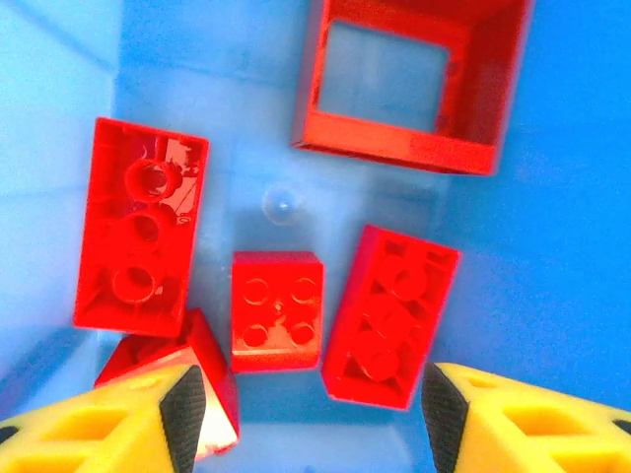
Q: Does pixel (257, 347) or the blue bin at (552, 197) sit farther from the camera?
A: pixel (257, 347)
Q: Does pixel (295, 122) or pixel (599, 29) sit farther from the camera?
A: pixel (295, 122)
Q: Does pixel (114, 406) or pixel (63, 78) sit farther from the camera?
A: pixel (63, 78)
